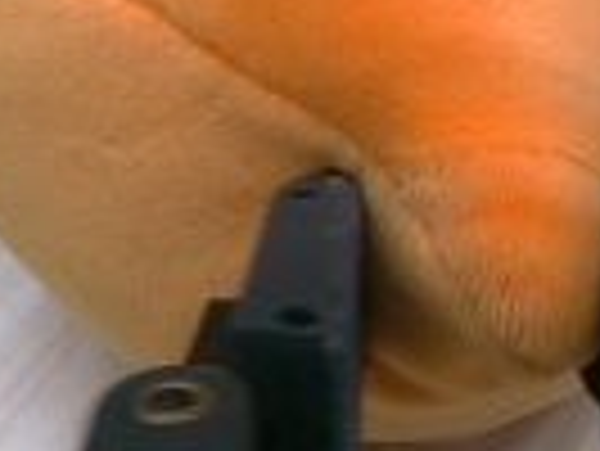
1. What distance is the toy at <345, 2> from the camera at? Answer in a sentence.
It's roughly 90 mm from the lens.
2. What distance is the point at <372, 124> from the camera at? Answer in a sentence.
It's roughly 92 mm from the lens.
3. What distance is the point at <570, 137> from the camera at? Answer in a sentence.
It's roughly 89 mm from the lens.
